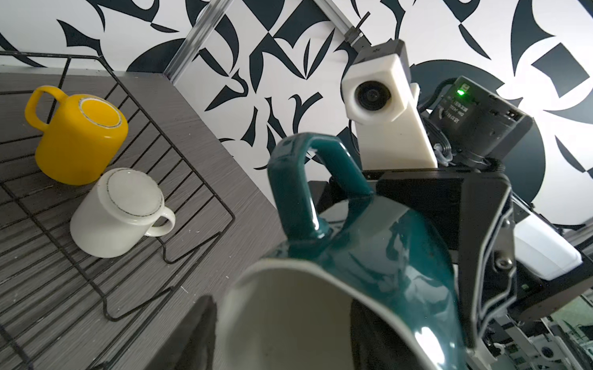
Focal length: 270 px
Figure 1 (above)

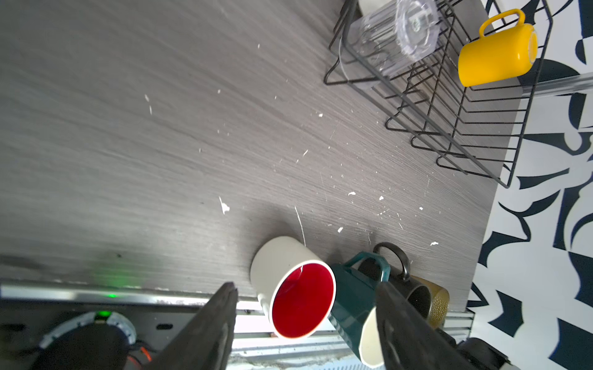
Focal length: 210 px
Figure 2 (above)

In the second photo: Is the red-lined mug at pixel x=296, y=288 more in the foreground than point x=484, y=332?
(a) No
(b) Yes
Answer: (b)
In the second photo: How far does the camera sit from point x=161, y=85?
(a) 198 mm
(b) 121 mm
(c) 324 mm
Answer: (a)
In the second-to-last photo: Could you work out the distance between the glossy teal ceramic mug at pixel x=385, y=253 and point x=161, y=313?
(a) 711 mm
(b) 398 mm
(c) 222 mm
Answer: (b)
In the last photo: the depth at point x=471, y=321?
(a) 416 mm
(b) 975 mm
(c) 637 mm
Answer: (c)
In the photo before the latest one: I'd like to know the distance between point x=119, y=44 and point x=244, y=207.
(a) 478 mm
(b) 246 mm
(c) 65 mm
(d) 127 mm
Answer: (a)
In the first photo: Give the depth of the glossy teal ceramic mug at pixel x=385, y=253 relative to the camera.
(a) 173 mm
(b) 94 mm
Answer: (b)
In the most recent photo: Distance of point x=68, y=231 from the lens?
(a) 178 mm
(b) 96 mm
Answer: (a)
